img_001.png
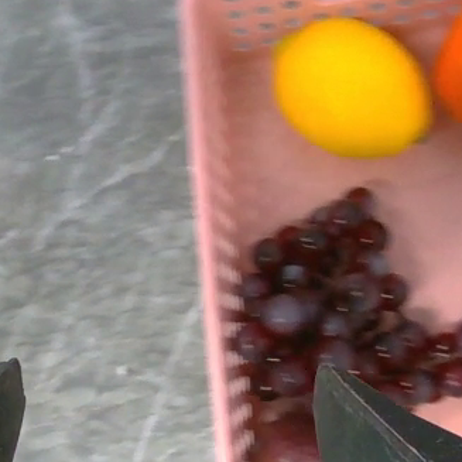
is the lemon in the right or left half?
right
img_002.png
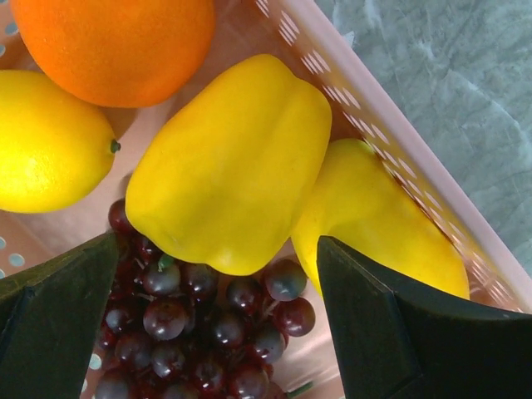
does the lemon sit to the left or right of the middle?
left
